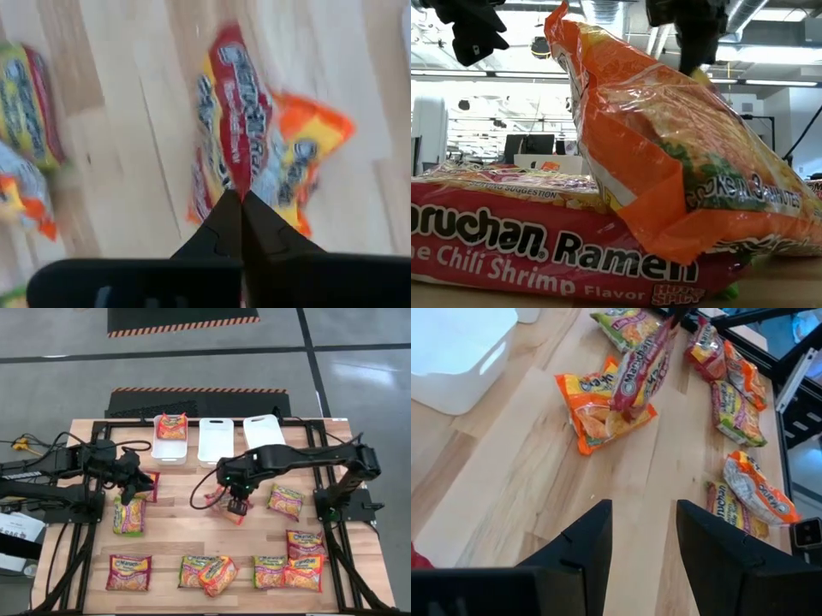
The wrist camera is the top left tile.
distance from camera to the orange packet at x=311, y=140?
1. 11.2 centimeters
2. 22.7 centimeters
2

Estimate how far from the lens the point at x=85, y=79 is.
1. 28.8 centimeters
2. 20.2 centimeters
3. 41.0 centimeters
1

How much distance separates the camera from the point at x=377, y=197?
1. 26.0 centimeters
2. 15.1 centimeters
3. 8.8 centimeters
1

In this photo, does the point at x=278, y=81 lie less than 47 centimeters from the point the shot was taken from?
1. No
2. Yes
2

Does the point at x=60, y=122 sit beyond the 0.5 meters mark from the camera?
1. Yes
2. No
2

